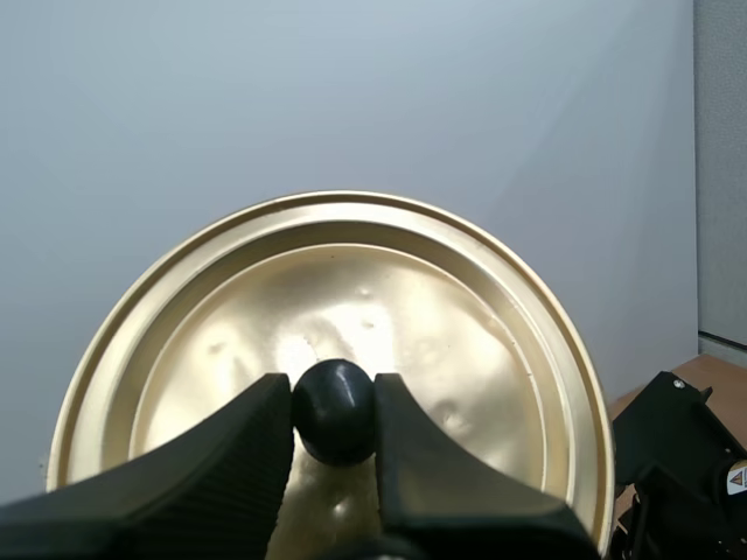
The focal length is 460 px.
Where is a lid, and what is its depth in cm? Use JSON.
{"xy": [382, 282], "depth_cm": 16.6}
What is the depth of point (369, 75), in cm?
45.4
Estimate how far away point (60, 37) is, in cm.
34.6
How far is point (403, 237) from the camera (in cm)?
16.7
